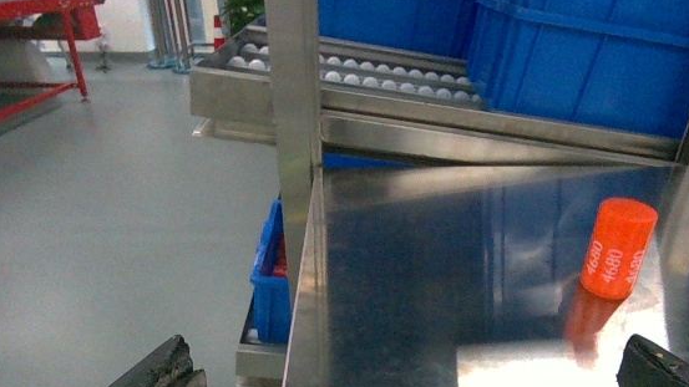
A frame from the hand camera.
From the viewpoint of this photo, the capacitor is 44.2 cm away.
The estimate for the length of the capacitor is 9.5 cm.
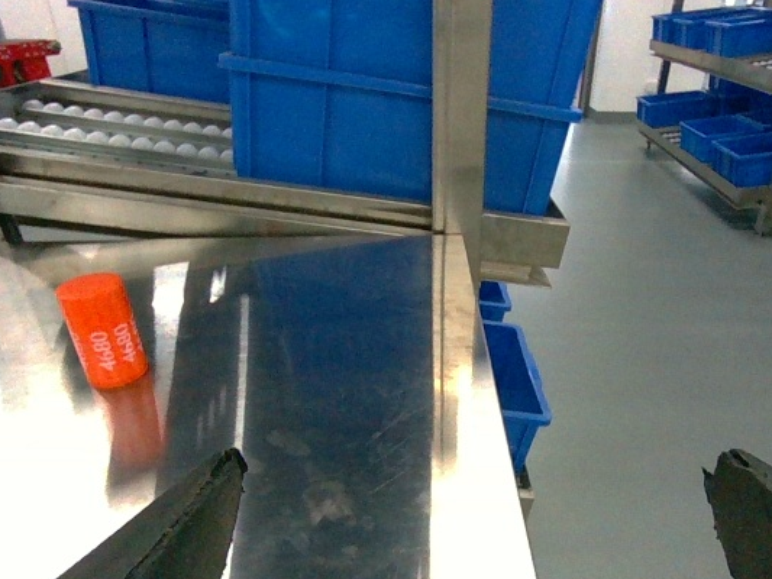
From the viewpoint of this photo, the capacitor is 45.0 cm away.
